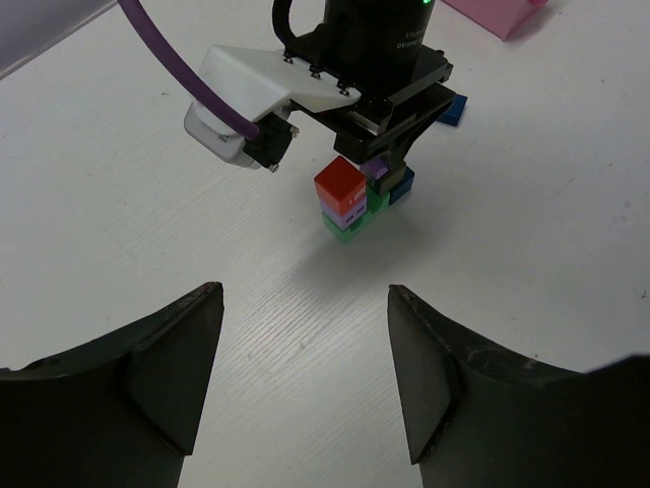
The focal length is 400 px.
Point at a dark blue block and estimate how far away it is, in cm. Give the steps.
Location: (404, 185)
Endpoints: (391, 205), (412, 172)
Span in pixels = sqrt((412 - 391)**2 + (205 - 172)**2) = 39 px
Physical span ~ 3.8 cm
Depth = focal length * physical span / span in pixels = 400 * 3.8 / 39 = 39.0 cm
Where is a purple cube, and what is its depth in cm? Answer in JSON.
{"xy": [343, 221], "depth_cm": 33.4}
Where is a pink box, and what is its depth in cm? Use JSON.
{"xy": [504, 17], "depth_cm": 41.9}
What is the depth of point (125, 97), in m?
0.467
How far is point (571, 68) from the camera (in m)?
0.420
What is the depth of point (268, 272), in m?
0.382
